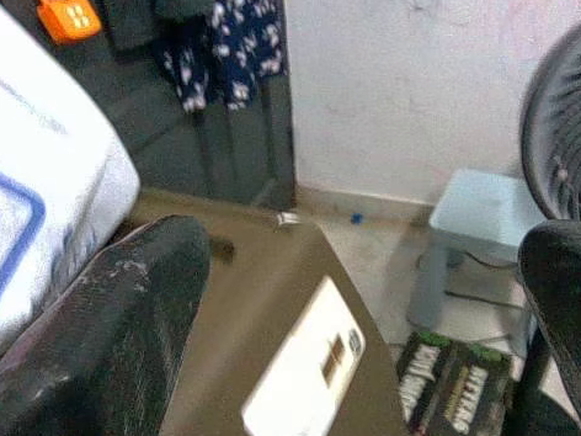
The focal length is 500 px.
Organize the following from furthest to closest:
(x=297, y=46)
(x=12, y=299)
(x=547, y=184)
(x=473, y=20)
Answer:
1. (x=297, y=46)
2. (x=473, y=20)
3. (x=547, y=184)
4. (x=12, y=299)

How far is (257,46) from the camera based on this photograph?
1032 millimetres

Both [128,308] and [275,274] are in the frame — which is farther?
[275,274]

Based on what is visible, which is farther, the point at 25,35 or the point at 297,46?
the point at 297,46

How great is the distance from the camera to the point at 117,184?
308 millimetres

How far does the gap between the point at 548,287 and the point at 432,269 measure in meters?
0.989

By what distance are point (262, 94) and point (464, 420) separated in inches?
33.06

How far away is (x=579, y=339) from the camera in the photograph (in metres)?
0.077

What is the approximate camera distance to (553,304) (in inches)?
3.38

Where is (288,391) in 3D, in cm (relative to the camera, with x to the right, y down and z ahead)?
(-0.1, 8.7, 25.2)

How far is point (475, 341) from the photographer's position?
1.050 meters

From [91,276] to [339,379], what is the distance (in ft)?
0.788

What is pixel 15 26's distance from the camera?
0.304 m

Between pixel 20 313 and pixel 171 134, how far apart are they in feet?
2.398

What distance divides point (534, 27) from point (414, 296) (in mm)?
657

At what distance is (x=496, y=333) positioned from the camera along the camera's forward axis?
3.496 feet

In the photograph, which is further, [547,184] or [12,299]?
[547,184]

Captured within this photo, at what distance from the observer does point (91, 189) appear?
0.279 metres

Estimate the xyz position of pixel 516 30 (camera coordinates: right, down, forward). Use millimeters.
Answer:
(508, -424, 1080)

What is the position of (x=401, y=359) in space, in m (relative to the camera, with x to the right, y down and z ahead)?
(0.198, 0.251, 0.878)

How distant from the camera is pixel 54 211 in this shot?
0.253 metres

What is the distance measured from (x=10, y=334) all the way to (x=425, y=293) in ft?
3.082

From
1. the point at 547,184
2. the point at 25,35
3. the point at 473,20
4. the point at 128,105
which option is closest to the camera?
the point at 25,35
